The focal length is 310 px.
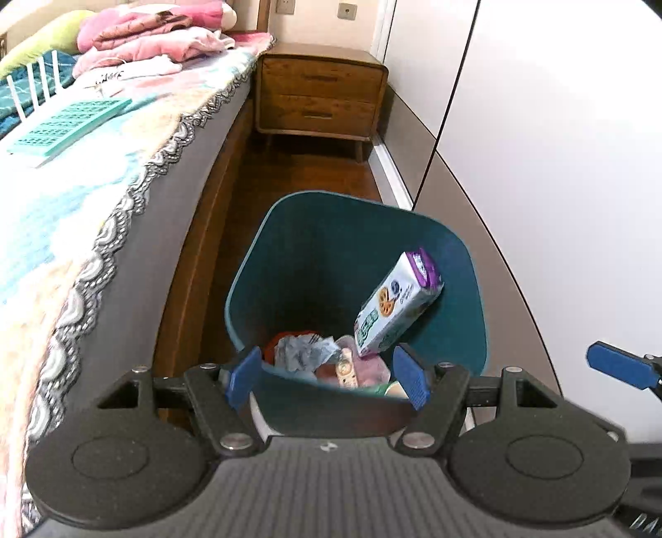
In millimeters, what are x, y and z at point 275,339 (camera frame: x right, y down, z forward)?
(-76, 90, 423)

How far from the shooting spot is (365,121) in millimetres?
1133

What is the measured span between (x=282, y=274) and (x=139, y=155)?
9.82 inches

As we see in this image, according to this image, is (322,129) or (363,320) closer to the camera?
(363,320)

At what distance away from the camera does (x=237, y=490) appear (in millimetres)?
43

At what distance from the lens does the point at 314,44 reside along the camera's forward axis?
114.2cm

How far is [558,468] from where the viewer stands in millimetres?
39

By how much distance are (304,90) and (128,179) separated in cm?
93.7

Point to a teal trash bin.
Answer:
(315, 232)

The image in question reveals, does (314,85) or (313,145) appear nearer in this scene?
(314,85)

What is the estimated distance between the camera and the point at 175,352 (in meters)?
0.38

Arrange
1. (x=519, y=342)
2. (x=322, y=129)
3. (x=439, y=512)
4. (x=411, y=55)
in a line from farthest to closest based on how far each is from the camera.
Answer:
(x=322, y=129) > (x=411, y=55) > (x=519, y=342) > (x=439, y=512)

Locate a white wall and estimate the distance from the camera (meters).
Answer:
(559,166), 0.332 meters

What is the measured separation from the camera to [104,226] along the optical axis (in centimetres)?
24.3

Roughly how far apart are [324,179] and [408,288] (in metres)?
0.90

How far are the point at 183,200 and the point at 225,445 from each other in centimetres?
47.1

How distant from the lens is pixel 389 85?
1122mm

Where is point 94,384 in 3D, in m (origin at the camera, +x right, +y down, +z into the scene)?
(-0.201, 0.094, 0.195)

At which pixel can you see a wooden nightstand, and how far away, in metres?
[321,95], 1.038 metres

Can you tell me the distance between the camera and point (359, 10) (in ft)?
3.39
